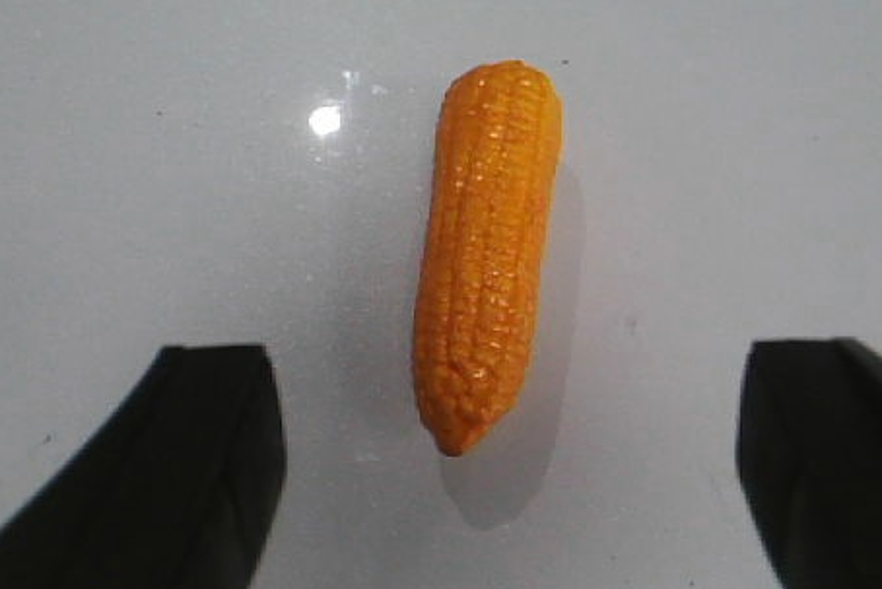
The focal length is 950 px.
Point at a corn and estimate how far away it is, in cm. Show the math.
Pixel: (500, 127)
Edge pixels: (453, 456), (510, 61)
Size in the image = sqrt((510 - 453)**2 + (456 - 61)**2) = 399 px
Physical size ~ 13.4 cm
Depth = focal length * physical size / size in the image = 950 * 13.4 / 399 = 31.9 cm
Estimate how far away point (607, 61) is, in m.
0.39
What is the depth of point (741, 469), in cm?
11.5
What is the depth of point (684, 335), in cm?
33.1
